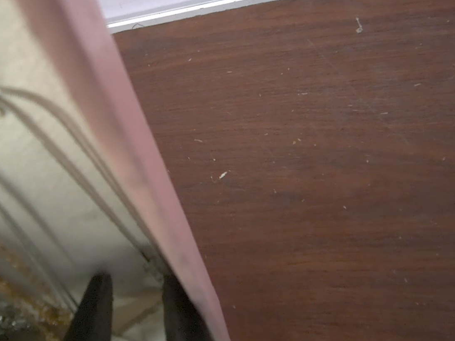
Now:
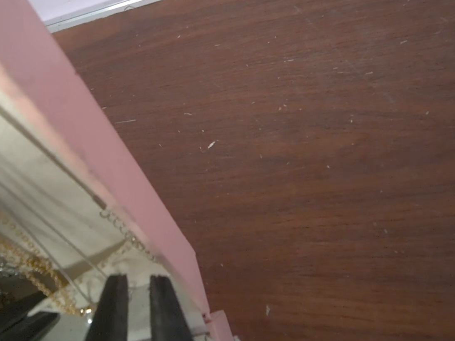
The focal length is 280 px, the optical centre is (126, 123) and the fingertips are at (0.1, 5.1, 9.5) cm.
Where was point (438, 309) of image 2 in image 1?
out of view
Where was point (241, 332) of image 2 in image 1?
out of view
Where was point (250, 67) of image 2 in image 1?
[263, 97]
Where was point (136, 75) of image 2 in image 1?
[144, 96]
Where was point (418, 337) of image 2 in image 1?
out of view
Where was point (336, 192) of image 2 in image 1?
[354, 235]
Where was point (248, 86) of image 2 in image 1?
[261, 117]
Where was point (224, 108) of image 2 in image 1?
[237, 137]
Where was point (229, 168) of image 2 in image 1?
[242, 201]
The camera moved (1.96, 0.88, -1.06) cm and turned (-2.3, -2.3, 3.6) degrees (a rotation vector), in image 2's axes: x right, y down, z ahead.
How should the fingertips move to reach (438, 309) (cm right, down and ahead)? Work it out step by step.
Match in image 1: out of view, so can't triangulate
Depth ≈ 16.3 cm
Right of the camera ≈ 18.2 cm
Down from the camera ≈ 10.2 cm
Offset = (right, down, depth) − fingertips = (18.2, 10.2, 16.3) − (0.1, 5.1, 9.5) = (18.1, 5.1, 6.8) cm
Would closing now pinch that exact spot? no
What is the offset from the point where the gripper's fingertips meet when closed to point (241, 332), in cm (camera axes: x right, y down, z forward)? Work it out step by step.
Match in image 1: out of view, so can't triangulate
Depth ≈ 18.7 cm
Right of the camera ≈ 7.6 cm
Down from the camera ≈ 13.0 cm
Offset = (right, down, depth) − fingertips = (7.6, 13.0, 18.7) − (0.1, 5.1, 9.5) = (7.5, 7.9, 9.2) cm
Would closing now pinch that exact spot? no
